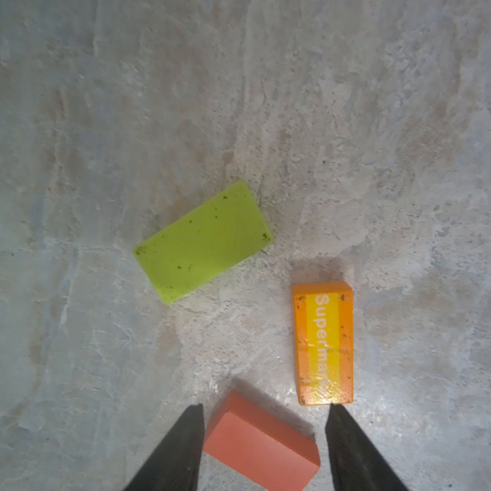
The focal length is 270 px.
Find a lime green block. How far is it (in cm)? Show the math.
Pixel: (203, 242)
Edge pixels: (148, 277), (260, 209)
Size in the image = √((260 - 148)² + (277 - 209)²) = 131 px
Real size ≈ 6.1 cm
Depth = focal length × real size / size in the image = 270 × 6.1 / 131 = 12.6 cm
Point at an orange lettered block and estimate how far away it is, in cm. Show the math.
Pixel: (324, 342)
Edge pixels: (295, 345), (353, 342)
Size in the image = √((353 - 295)² + (345 - 342)²) = 58 px
Real size ≈ 2.9 cm
Depth = focal length × real size / size in the image = 270 × 2.9 / 58 = 13.5 cm
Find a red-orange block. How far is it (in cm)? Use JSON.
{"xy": [261, 446], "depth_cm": 14.9}
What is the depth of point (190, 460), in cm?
7.3
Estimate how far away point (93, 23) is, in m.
0.124
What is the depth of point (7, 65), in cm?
12.8
